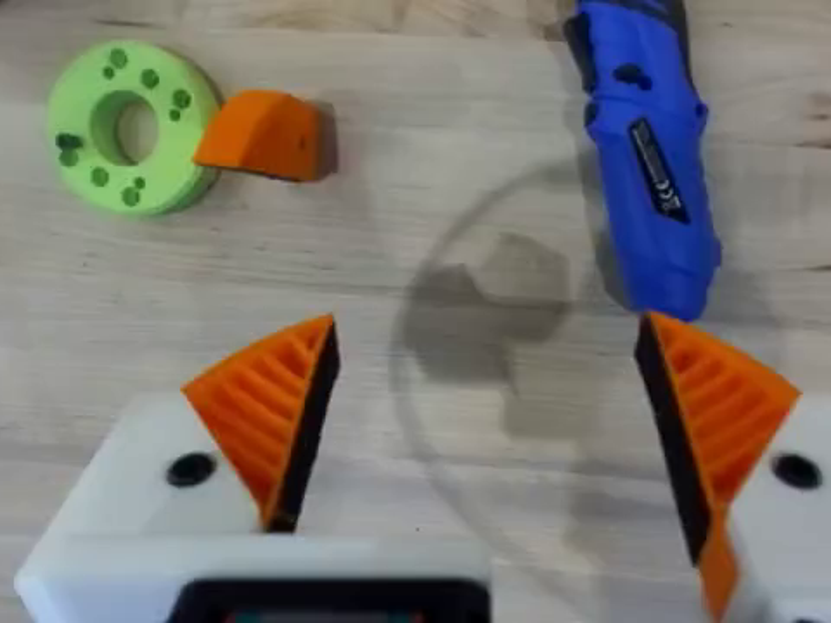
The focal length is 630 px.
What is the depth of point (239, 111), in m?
0.27
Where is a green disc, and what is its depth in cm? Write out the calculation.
Location: (122, 127)
Endpoints: (127, 211), (139, 40)
Size in the image = √((139 - 127)² + (211 - 40)²) = 171 px
True size ≈ 8.6 cm
Depth = focal length · true size / size in the image = 630 · 8.6 / 171 = 31.7 cm
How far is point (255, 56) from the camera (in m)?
0.33
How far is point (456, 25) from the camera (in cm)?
32.2
